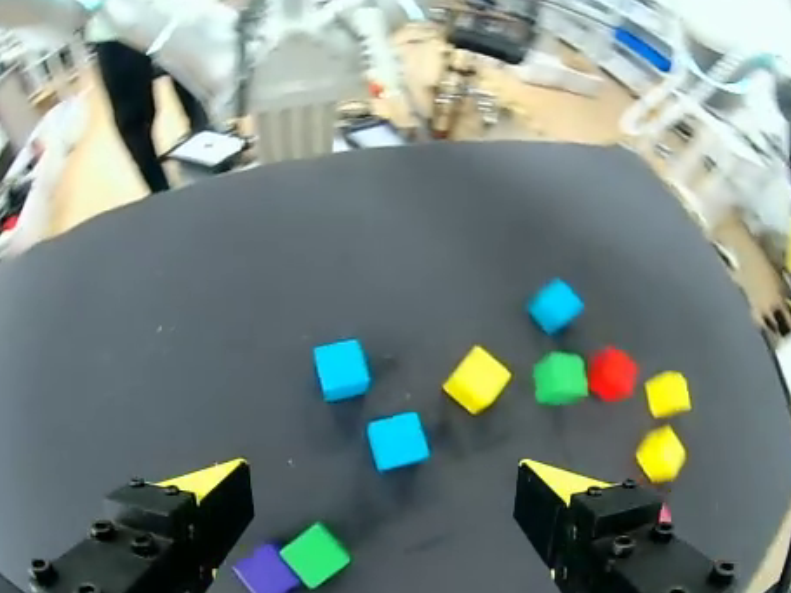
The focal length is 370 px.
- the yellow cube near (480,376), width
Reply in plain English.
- roughly 1.4 in
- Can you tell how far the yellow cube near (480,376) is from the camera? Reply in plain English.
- I'd estimate 9.7 in.
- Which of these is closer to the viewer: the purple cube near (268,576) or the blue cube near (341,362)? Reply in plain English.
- The purple cube, it seems.
